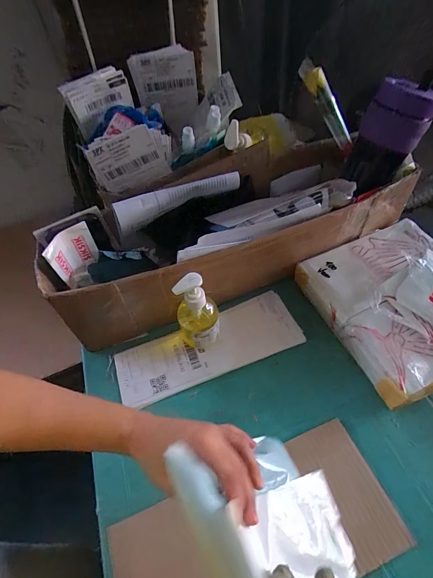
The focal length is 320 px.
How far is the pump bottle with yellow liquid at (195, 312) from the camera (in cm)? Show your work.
Edge pixels: (184, 275), (208, 345)
True size ≈ 11.4 cm
Apparent size = √((208 - 184)² + (345 - 275)²) = 74 px
Distance = focal length × true size / apparent size = 320 × 11.4 / 74 = 49.3 cm
